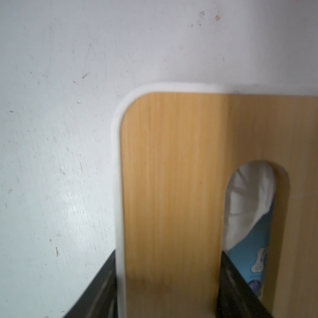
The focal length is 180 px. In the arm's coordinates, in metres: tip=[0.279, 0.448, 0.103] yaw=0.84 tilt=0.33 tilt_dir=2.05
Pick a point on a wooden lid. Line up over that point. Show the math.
Wooden lid: at (170, 165)
Spot straight below the gripper: (166, 259)
Error right in the image ≈ 0.000 m
Error up in the image ≈ 0.051 m
Image right, in the arm's axes = (cos(yaw), sin(yaw)) = (cos(0.84), sin(0.84)) = (0.667, 0.745)
Image up, in the arm's axes = (-sin(yaw), cos(yaw)) = (-0.745, 0.667)
Move = error right × image right + error up × image up = 0.000 × (0.667, 0.745) + 0.051 × (-0.745, 0.667) = (-0.038, 0.034) m
Goal = tip + move = (0.279, 0.448) + (-0.038, 0.034) = (0.241, 0.482) m
Distance to move = √((-0.038)² + 0.034²) = 0.051 m
Lined up already (within 0.02 m)? 0.051 ≥ 0.02, so no
